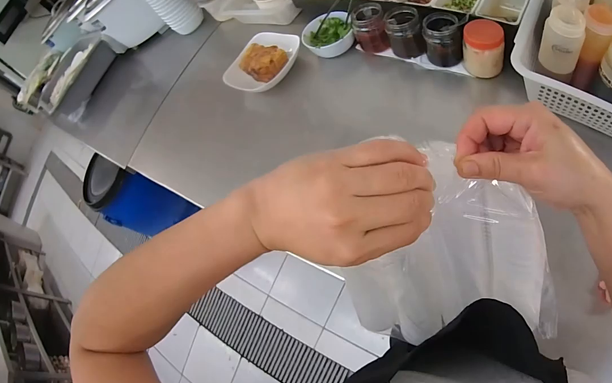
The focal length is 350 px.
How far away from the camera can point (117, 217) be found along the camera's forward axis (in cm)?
130.7

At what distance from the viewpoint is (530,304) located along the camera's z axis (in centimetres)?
29.1

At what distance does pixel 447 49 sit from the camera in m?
0.512

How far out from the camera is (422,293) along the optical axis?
1.088 feet

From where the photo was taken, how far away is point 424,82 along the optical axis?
62.3 cm

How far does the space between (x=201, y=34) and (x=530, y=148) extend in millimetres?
1002

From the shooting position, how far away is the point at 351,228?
18.3cm

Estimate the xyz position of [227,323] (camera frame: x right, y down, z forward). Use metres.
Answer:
(-0.375, 0.572, 1.475)

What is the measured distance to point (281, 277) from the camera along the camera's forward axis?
1.494 m

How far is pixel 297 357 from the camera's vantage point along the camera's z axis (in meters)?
1.286

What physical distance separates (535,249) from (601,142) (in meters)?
0.307

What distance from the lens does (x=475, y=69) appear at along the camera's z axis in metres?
0.490

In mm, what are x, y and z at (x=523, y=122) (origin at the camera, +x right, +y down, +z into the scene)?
(134, -49, 189)

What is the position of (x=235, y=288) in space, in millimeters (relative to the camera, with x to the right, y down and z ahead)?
(-332, 425, 1531)
